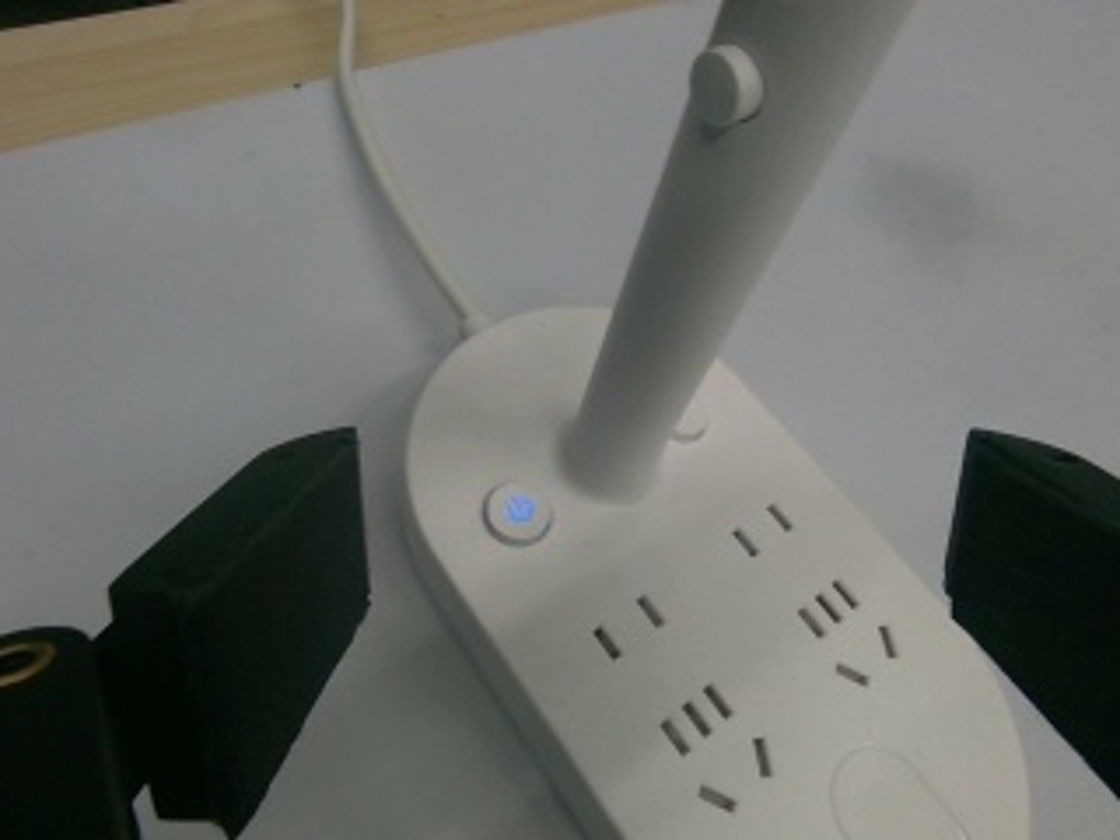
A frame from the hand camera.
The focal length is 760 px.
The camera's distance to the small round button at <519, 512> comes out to 7 inches.
